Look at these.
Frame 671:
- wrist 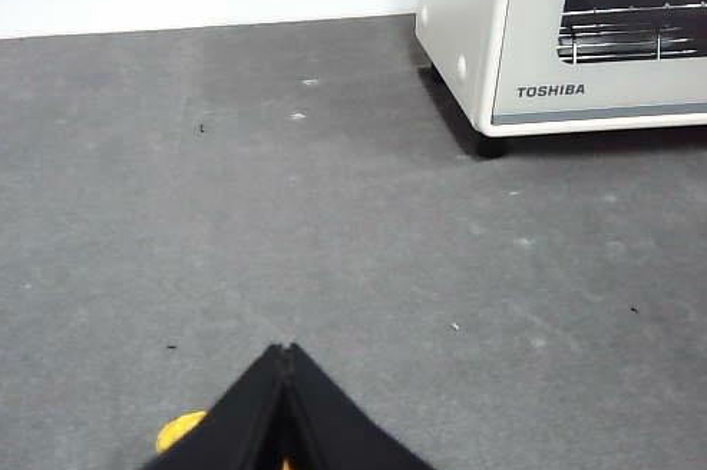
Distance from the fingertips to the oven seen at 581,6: 33.3 cm.
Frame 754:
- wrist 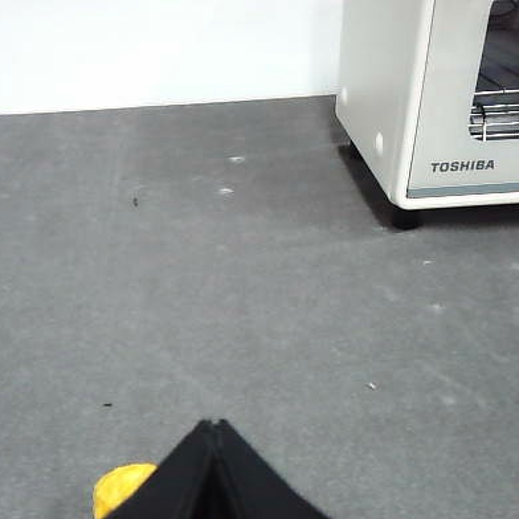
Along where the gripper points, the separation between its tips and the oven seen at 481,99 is 28.2 cm.
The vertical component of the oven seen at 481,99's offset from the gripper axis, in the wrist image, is 6.7 cm up.
